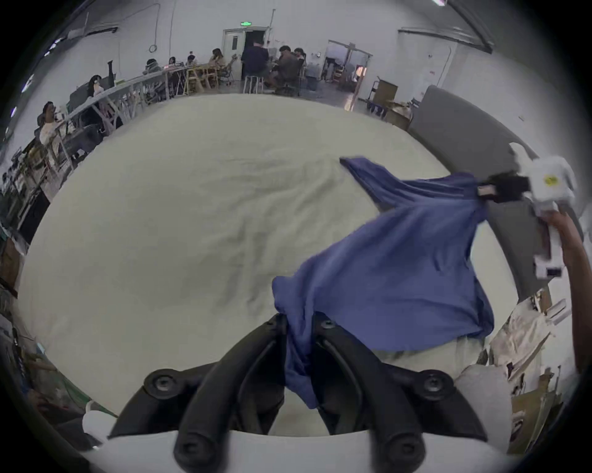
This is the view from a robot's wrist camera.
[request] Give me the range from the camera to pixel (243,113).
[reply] about 0.61 meters
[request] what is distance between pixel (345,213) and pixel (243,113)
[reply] about 0.63 meters
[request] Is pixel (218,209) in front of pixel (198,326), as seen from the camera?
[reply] no
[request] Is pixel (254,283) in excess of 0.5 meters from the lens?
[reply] no
